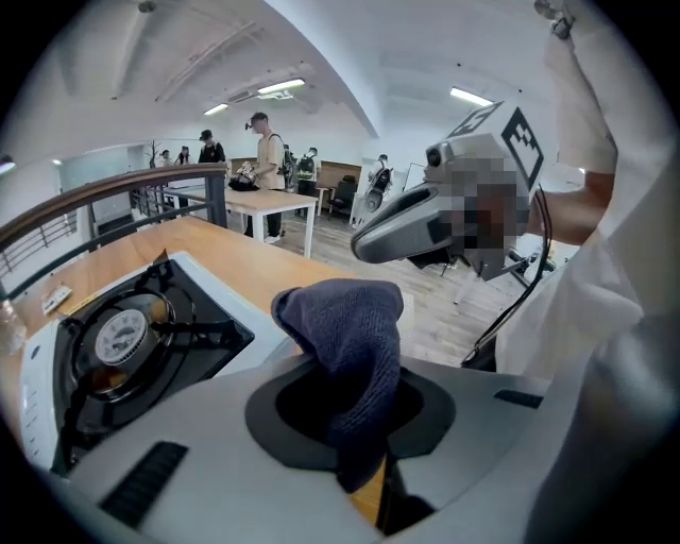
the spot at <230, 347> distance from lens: 0.1 m
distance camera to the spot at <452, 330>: 1.4 m
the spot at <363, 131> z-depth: 3.0 m
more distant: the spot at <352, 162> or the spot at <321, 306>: the spot at <352, 162>
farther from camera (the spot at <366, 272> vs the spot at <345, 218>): the spot at <345, 218>
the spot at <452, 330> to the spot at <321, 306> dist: 1.8 m
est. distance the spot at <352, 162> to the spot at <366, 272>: 3.1 m
